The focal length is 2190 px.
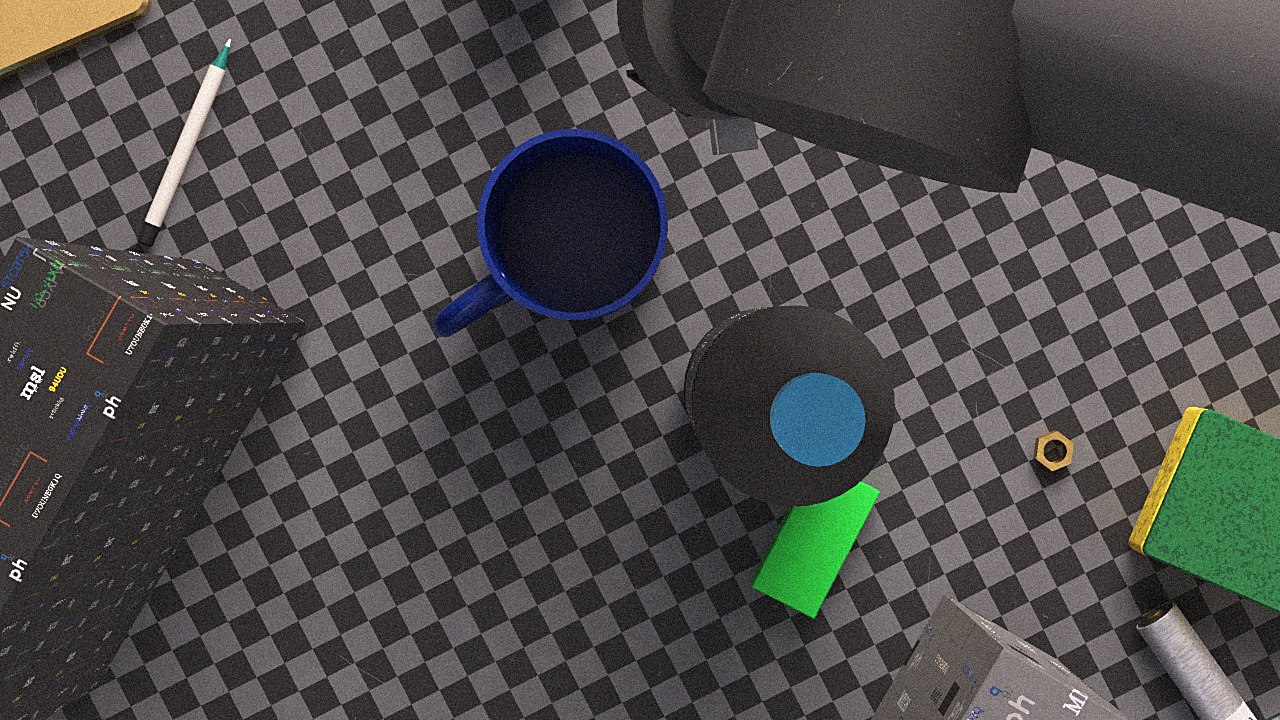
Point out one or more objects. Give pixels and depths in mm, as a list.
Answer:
- nut [1065,455]: 1006 mm
- block [813,549]: 996 mm

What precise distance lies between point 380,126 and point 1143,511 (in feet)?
1.290

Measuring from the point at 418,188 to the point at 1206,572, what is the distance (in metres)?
0.397

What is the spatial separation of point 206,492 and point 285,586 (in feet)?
0.187

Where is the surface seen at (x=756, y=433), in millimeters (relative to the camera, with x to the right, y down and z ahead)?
(42, 26, 782)

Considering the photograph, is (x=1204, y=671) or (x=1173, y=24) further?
(x=1204, y=671)

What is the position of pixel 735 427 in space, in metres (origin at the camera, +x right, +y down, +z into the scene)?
(0.035, 0.024, 0.795)

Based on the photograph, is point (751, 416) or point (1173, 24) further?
point (751, 416)

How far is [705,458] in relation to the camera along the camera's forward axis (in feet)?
3.324

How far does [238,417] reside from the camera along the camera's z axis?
3.186ft

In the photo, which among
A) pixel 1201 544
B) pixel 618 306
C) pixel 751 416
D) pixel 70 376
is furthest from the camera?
pixel 1201 544

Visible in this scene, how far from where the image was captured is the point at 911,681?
0.976 m

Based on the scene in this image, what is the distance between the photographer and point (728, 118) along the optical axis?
76.3cm

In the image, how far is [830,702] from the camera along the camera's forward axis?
1.015m

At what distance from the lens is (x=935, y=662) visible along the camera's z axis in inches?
37.41

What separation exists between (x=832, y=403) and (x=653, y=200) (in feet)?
0.907

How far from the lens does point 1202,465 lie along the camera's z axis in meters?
0.978

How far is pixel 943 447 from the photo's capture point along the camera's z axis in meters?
1.013
